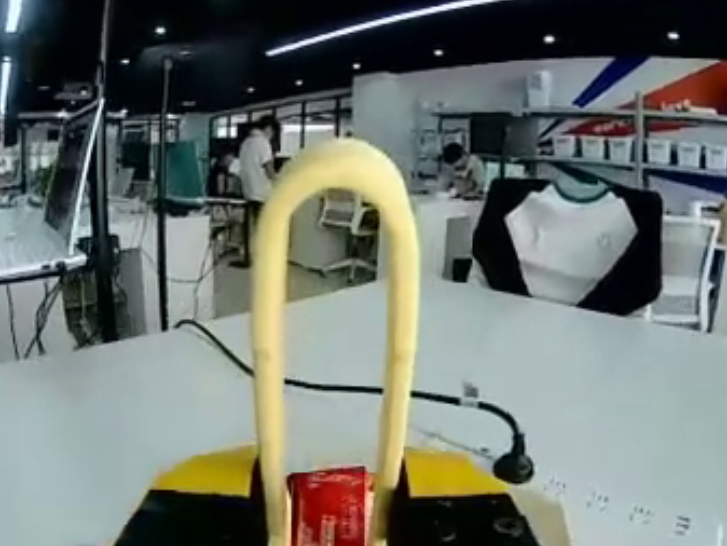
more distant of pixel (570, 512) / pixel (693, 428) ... pixel (693, 428)
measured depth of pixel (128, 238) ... 1.79 metres
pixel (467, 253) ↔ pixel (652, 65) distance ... 3.09 metres
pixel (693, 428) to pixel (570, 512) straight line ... 0.23 metres
